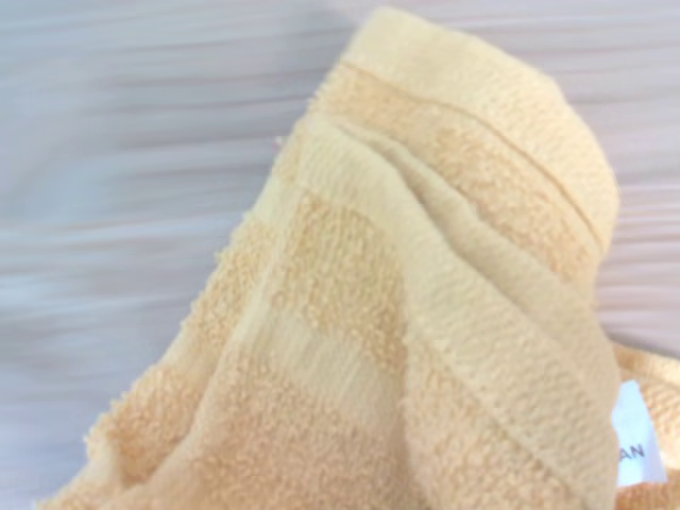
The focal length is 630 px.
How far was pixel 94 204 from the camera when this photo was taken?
177 millimetres

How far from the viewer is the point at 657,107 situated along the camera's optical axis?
0.17 meters

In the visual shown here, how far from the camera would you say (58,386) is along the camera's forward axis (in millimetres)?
182

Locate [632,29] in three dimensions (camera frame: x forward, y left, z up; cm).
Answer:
(16.7, -7.4, 6.0)

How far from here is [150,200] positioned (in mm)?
177

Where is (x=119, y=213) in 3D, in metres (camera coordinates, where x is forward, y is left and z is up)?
(0.177, 0.063, 0.013)

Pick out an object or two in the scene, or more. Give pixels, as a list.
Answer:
- yellow towel [425, 320]

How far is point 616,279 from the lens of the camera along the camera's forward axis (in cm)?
17.2

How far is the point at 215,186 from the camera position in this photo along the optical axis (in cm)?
17.6

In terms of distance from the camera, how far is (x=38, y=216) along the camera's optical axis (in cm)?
17.7

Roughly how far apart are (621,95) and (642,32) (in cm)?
1.7

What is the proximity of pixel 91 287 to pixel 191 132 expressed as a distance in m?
0.05

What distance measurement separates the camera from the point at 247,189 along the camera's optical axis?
176mm

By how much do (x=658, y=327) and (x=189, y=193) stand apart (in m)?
0.13

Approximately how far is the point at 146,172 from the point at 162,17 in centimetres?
4.1
